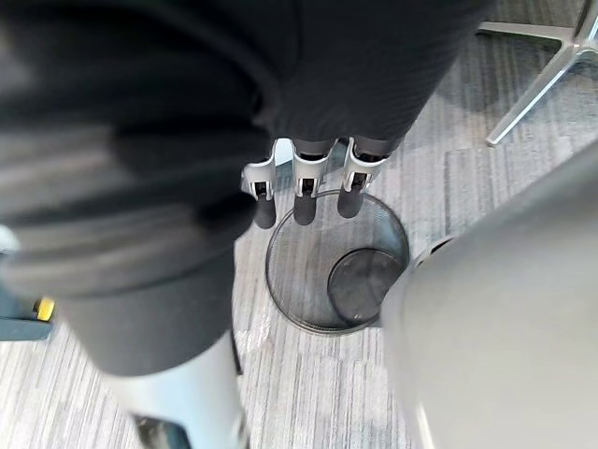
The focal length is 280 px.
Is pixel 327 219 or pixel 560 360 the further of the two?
pixel 327 219

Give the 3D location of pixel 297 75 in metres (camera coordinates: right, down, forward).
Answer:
(0.002, -0.034, 0.061)

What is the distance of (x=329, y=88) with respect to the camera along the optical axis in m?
0.067

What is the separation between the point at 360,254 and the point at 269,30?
59.7 centimetres

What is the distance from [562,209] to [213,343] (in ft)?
0.398

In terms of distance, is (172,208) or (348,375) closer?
(172,208)

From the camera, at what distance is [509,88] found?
1.842 ft

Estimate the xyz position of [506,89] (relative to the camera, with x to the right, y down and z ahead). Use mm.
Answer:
(435, -294, 563)

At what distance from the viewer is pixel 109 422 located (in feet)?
2.566

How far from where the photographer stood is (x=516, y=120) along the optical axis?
540 mm

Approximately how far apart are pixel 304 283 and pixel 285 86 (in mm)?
542

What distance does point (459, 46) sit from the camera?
63 mm

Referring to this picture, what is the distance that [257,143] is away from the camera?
6.0 cm

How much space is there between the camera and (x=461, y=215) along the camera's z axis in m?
0.551

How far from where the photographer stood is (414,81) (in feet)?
0.227

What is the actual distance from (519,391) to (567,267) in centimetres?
4.4

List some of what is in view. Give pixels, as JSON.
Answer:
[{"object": "wire mesh bin", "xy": [280, 281]}]

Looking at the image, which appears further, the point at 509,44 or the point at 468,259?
the point at 509,44
